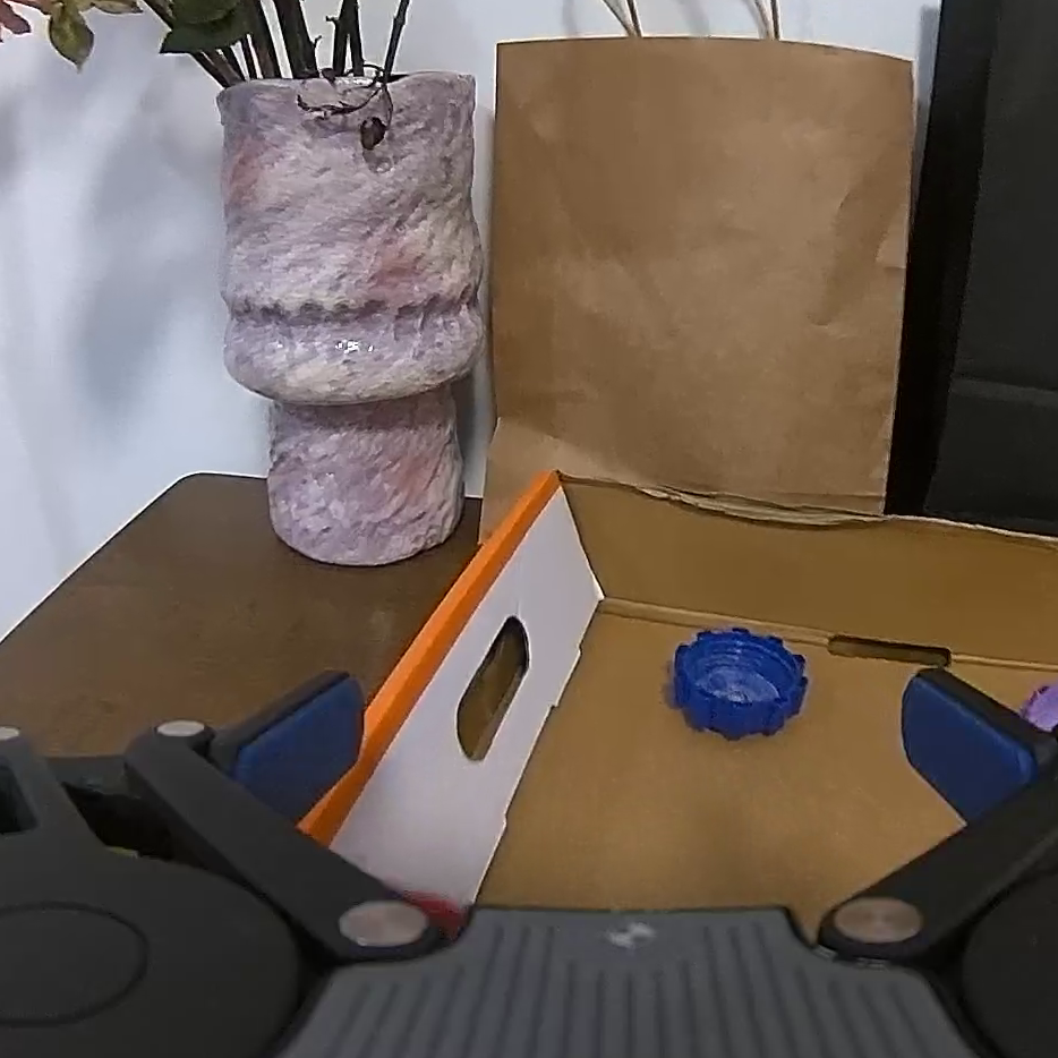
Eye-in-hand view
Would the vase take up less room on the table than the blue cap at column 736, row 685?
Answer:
No.
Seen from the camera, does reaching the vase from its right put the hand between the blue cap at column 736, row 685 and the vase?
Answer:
Yes.
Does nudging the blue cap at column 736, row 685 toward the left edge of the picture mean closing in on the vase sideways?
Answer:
Yes.
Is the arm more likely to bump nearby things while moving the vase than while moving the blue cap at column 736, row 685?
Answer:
Yes.
